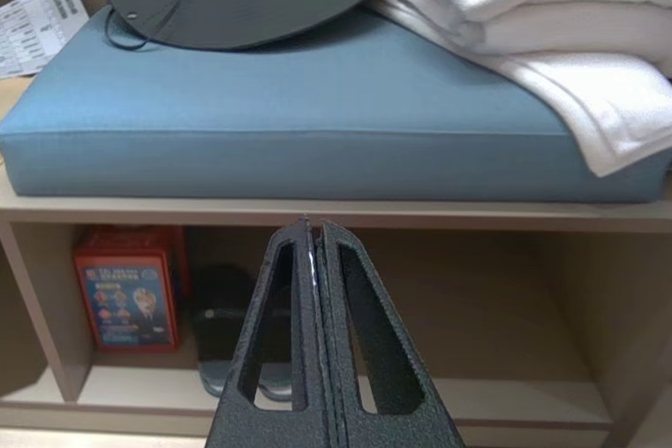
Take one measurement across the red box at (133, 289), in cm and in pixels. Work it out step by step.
Physical span ≈ 13.6 cm
Edge pixels: (81, 291), (172, 288)
Span in the image = √((172 − 81)² + (291 − 288)²) = 91 px
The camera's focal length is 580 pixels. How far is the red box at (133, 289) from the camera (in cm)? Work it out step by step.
Distance from the camera = focal length × physical span ÷ span in the image = 580 × 13.6 ÷ 91 = 86.7 cm
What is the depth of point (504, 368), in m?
0.883
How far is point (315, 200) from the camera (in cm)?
62.8
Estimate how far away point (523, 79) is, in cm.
60.5
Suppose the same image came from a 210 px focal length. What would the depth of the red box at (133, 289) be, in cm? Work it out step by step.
Distance from the camera = focal length × physical span ÷ span in the image = 210 × 13.6 ÷ 91 = 31.4 cm
